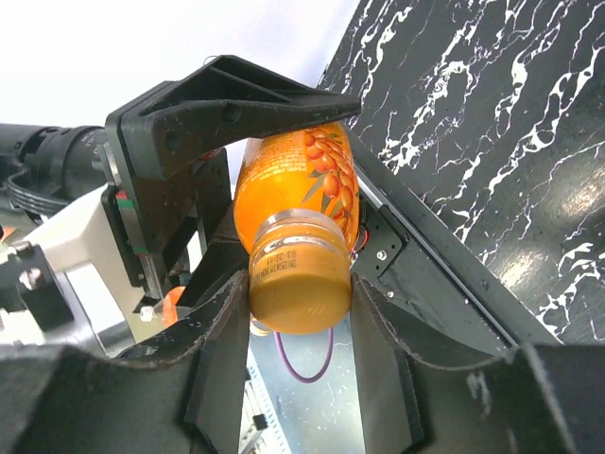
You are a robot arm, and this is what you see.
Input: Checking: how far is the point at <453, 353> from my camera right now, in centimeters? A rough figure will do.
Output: 7cm.
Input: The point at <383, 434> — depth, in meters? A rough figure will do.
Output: 0.08m.
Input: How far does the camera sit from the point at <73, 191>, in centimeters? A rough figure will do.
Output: 17cm.
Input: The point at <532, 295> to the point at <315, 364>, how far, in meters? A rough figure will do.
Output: 0.37m.
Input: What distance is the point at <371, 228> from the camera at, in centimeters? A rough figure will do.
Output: 53cm.
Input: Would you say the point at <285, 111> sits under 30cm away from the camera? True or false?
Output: True.
